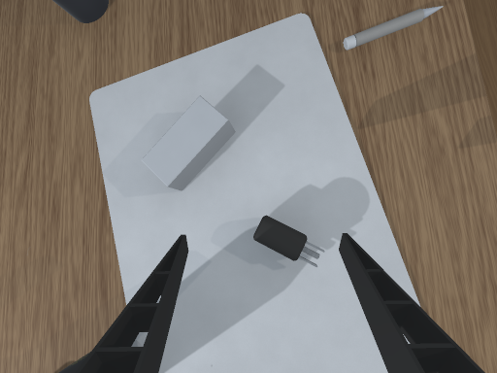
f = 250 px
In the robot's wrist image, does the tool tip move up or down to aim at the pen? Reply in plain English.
In my own camera frame, to point at the pen I have to go up.
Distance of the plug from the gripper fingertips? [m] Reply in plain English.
Measured at the fingertips, my distance to the plug is 0.045 meters.
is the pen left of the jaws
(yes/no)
no
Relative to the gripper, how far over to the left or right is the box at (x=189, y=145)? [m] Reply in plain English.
Centering the tool tip on the box calls for a sideways translation of 0.058 meters to the left.
